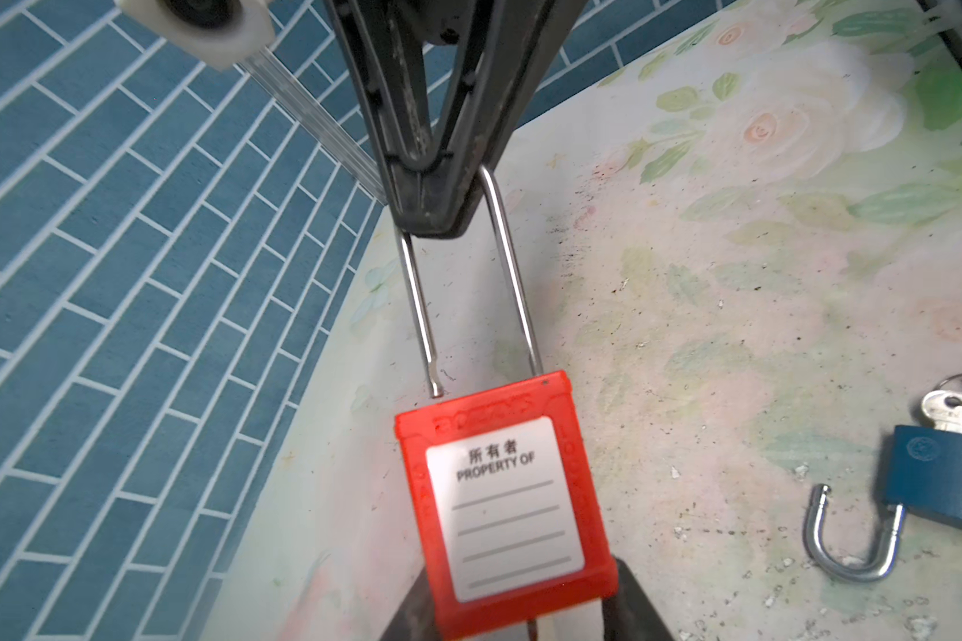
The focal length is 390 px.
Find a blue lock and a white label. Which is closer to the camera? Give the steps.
Blue lock: at (952, 480), depth ~ 15.9 cm
White label: at (499, 483), depth ~ 7.9 cm
Compare the depths: 7.9 < 15.9
Answer: white label
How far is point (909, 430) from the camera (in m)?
0.175
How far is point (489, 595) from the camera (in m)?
0.075
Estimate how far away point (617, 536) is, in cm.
23.6
